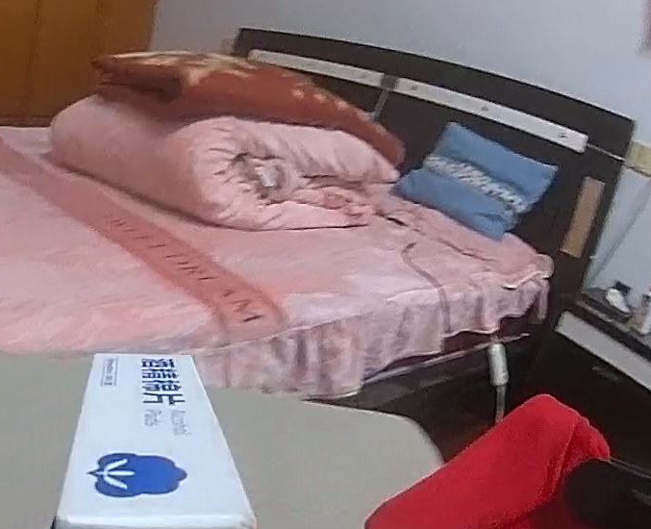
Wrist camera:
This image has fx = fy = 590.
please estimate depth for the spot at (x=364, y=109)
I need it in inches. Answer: 92.4
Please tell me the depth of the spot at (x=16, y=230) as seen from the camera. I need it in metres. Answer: 0.892
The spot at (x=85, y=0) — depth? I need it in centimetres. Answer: 295.9
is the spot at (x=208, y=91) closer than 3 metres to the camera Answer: yes
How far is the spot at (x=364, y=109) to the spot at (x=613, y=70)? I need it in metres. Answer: 1.018
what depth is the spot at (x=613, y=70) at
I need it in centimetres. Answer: 176.1
